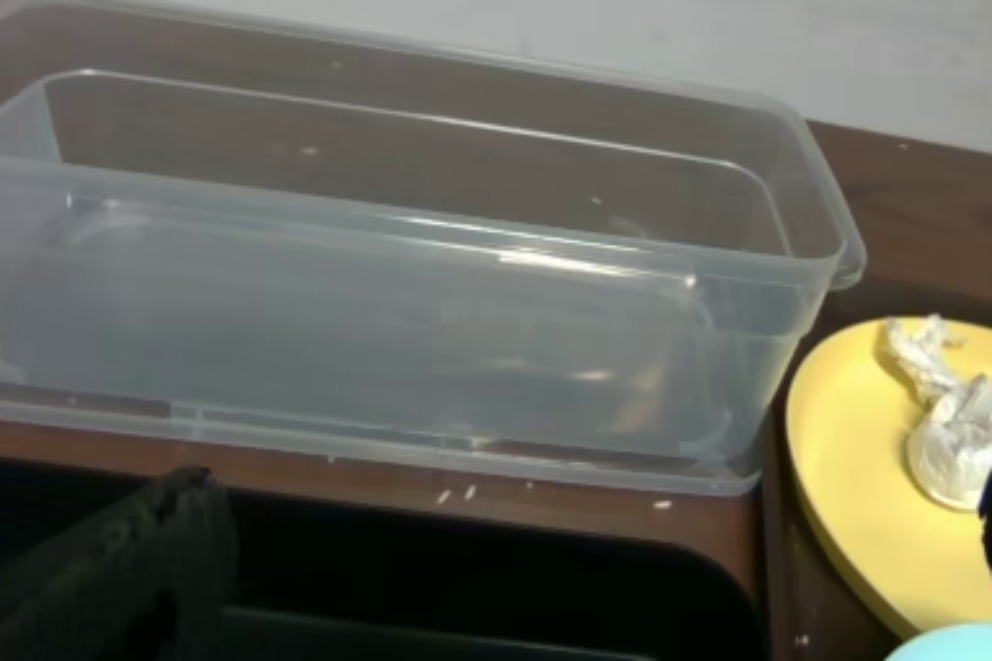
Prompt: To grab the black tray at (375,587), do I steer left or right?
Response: left

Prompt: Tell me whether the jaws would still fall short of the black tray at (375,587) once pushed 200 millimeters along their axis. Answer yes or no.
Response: no

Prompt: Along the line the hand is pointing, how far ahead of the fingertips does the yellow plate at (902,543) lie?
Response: 14.6 centimeters

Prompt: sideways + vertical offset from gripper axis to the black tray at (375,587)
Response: left: 6.5 centimeters, down: 13.0 centimeters

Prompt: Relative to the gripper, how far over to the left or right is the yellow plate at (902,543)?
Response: right: 10.8 centimeters

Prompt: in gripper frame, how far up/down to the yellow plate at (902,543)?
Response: down: 16.7 centimeters

